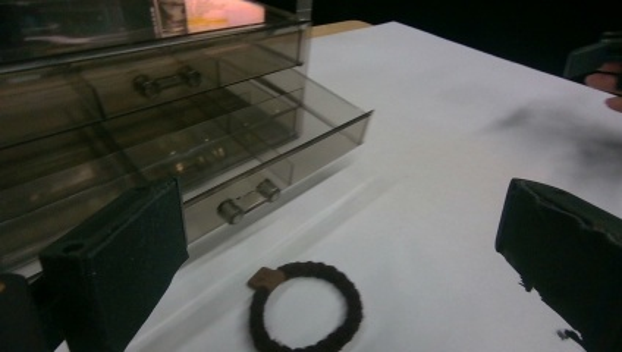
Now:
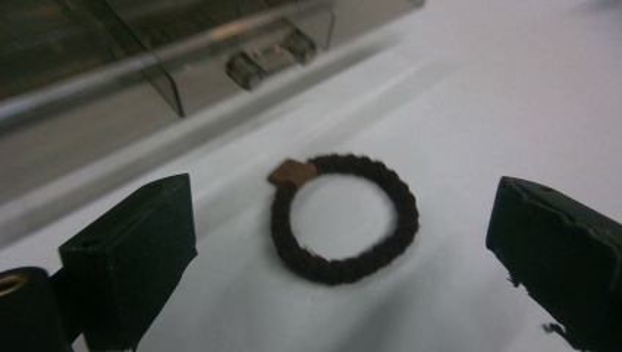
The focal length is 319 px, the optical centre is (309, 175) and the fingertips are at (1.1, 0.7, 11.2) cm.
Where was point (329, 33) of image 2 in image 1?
[290, 175]
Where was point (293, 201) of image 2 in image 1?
[266, 302]
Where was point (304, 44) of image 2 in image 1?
[271, 189]
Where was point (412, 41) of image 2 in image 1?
[361, 163]
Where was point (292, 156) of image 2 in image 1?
[266, 264]
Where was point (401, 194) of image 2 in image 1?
[348, 291]
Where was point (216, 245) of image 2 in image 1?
[206, 341]
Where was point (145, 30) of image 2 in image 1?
[158, 175]
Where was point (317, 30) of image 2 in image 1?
[281, 175]
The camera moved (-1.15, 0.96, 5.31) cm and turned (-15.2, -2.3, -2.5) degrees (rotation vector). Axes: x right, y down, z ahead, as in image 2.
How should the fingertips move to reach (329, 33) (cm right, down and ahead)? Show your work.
In image 1: (290, 175)
Lens distortion: small
Without the rotation = (290, 175) rotated by (15.2, 2.3, 2.5) degrees = (304, 88)
Shift in y = 88 − 33 = 55 px
Pixels from centre = 88 − 175 = -87 px
Depth = (focal length × move down − pixels from centre × move ahead) / shift = (319 × 0.96 − (-87) × 5.31) / 55 = (306.24 − (-461.97)) / 55 = 768.21 / 55 = 14.0 cm
Right of the camera = (x − centre x) × depth / focal length = (329 − 309) × 14.0 / 319 = 0.9 cm
Down from the camera = (y − centre y) × depth / focal length = (33 − 175) × 14.0 / 319 = -6.2 cm
From the fingertips = (right, down, depth) − fingertips = (0.9, -6.2, 14.0) − (1.1, 0.7, 11.2) = (-0.2, -6.9, 2.8) cm
If I closed now, would that point be between the fingertips? no
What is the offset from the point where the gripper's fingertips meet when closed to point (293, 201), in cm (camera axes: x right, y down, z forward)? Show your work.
In image 1: (266, 302)
Lens distortion: small
Without the rotation = (266, 302) rotated by (15.2, 2.3, 2.5) degrees = (278, 210)
Shift in x = 278 − 293 = -15 px
Pixels from centre = 278 − 309 = -31 px
Depth = (focal length × move right − pixels from centre × move ahead) / shift = (319 × (-1.15) − (-31) × 5.31) / (-15) = (-366.85 − (-164.61)) / (-15) = -202.24 / (-15) = 13.5 cm
Right of the camera = (x − centre x) × depth / focal length = (293 − 309) × 13.5 / 319 = -0.7 cm
Down from the camera = (y − centre y) × depth / focal length = (201 − 175) × 13.5 / 319 = 1.1 cm
From the fingertips = (right, down, depth) − fingertips = (-0.7, 1.1, 13.5) − (1.1, 0.7, 11.2) = (-1.8, 0.4, 2.3) cm
If I closed now, would that point be between the fingertips? no
